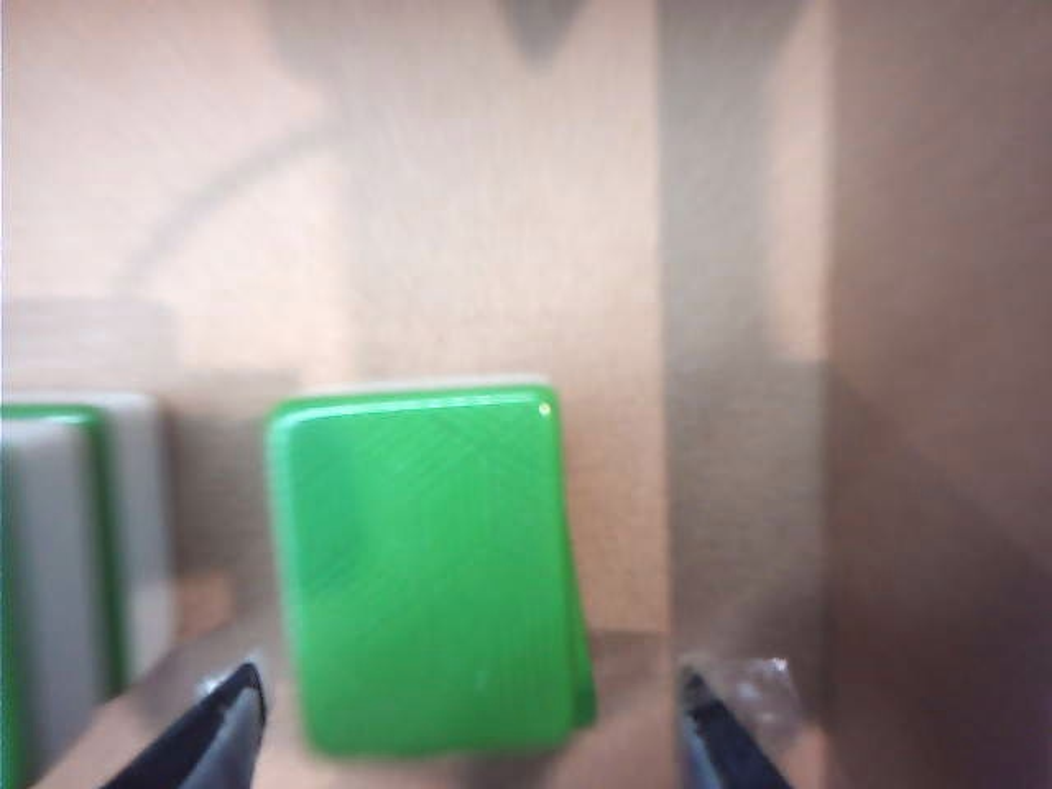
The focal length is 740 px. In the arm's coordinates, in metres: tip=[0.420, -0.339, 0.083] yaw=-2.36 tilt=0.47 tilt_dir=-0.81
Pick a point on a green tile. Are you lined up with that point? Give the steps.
Green tile: pixel (429, 566)
Where the gripper would land: (467, 695)
Gap right in the image ≈ -0.002 m
Gap up in the image ≈ 0.020 m
Image right, in the arm's axes = (cos(yaw), sin(yaw)) = (cos(-2.36), sin(-2.36)) = (-0.710, -0.704)
Image up, in the arm's axes = (-sin(yaw), cos(yaw)) = (0.704, -0.710)
Move = gap right · image right + gap up · image up = -0.002 · (-0.710, -0.704) + 0.020 · (0.704, -0.710) = (0.015, -0.013) m
Target = tip + move = (0.420, -0.339) + (0.015, -0.013) = (0.435, -0.352) m
Distance to move = √(0.015² + (-0.013)²) = 0.01985 m
Lined up (within 0.02 m)? 0.01985 < 0.02, so yes
